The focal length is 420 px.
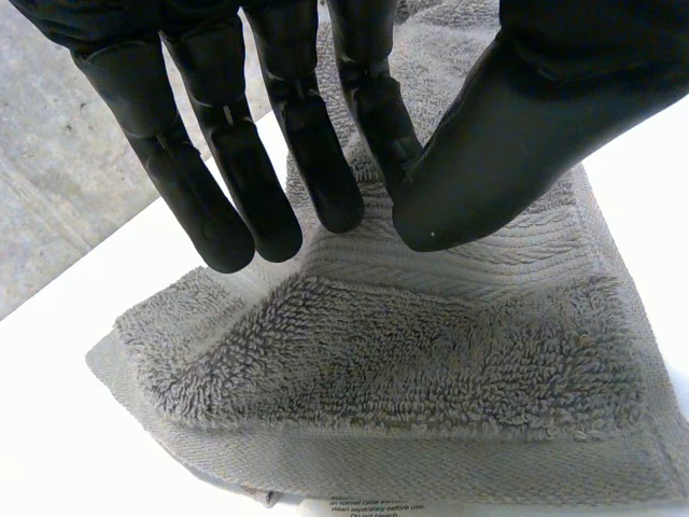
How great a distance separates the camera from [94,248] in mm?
638

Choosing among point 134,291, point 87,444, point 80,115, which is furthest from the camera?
point 80,115

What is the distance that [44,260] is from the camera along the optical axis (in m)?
0.598

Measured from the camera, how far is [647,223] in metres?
0.356

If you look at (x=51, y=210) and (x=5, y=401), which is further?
(x=51, y=210)

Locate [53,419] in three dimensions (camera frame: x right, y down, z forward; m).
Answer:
(-0.273, 0.147, 0.391)

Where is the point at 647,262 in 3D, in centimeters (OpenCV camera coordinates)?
(23.6, 0.0, 32.7)

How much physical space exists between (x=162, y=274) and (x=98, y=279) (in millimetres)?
106

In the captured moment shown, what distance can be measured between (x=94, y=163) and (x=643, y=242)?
699 mm

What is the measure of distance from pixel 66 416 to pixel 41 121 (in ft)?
1.400

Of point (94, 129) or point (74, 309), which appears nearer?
point (74, 309)

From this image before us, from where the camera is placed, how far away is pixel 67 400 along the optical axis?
405 millimetres

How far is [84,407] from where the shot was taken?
15.44 inches

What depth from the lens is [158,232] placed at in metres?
0.602

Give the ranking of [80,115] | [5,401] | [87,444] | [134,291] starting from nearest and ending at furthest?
[87,444] → [5,401] → [134,291] → [80,115]

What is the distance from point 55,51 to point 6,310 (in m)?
0.369

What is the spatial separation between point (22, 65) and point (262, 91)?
1.226 feet

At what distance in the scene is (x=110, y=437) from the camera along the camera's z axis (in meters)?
0.356

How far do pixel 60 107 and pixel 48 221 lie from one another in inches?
6.47

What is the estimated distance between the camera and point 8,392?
441 millimetres

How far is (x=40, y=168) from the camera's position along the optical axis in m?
0.588

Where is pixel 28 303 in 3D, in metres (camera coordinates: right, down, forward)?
(-0.434, 0.056, 0.573)

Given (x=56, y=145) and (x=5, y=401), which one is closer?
(x=5, y=401)
